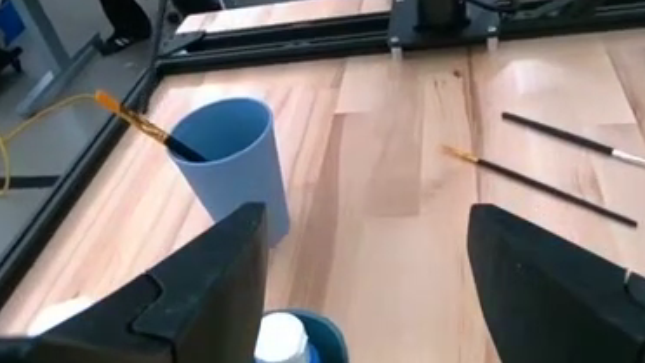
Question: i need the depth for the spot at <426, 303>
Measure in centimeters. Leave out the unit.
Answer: 39.3

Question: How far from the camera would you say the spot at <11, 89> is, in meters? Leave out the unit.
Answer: 2.869

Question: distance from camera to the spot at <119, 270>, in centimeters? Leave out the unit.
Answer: 47.9

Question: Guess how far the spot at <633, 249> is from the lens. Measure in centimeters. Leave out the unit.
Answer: 39.1

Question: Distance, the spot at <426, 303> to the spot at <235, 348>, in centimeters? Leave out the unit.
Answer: 32.5

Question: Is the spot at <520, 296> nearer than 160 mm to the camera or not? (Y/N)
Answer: Y.

